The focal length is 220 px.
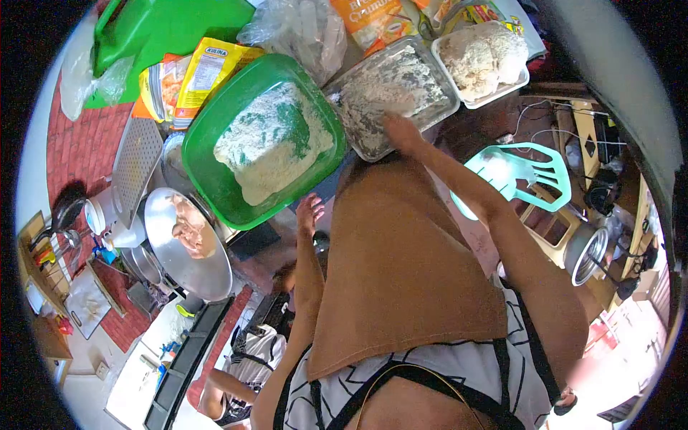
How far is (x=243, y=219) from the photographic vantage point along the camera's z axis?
53.0 cm

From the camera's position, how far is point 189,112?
1.214 ft

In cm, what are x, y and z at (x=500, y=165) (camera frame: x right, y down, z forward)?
(72.8, -27.4, 89.3)

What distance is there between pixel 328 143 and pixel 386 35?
355 millimetres

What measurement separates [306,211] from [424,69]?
56.4 centimetres

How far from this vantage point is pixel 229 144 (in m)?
0.519

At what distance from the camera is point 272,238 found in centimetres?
169.0

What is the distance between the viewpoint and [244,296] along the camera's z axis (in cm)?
175.2

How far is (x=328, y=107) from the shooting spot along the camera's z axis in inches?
14.80

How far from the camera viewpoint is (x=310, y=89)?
1.167 feet

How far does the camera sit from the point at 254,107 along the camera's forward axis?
473 millimetres

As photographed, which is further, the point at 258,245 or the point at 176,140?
the point at 258,245

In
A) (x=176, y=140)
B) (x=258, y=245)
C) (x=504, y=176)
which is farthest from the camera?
(x=258, y=245)

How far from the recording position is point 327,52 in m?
0.389

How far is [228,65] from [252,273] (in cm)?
184.4

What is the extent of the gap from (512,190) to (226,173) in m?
1.346

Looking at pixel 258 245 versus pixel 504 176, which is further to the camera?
pixel 258 245

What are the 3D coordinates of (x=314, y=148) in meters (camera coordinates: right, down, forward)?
(-0.098, -0.179, 0.521)

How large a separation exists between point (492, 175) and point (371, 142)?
74.8 centimetres

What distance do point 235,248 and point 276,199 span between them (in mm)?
1508

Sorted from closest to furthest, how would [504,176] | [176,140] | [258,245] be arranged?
[176,140] → [504,176] → [258,245]

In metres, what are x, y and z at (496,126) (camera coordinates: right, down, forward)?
(0.950, -0.626, 1.139)
